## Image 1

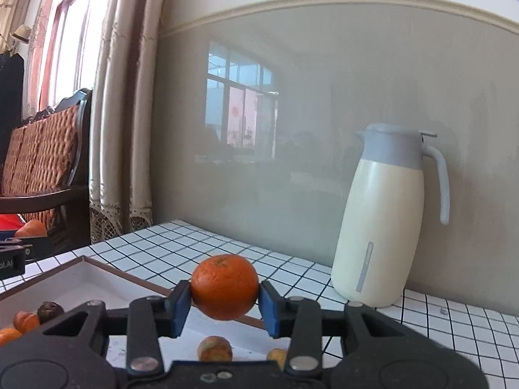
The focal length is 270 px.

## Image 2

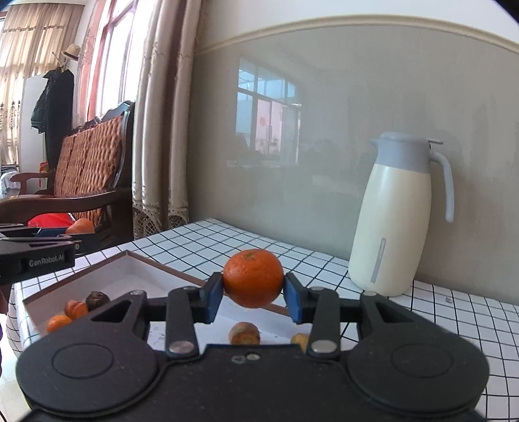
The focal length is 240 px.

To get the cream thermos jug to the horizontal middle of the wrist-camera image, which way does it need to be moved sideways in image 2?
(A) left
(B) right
A
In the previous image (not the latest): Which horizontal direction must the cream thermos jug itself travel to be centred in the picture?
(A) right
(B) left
B
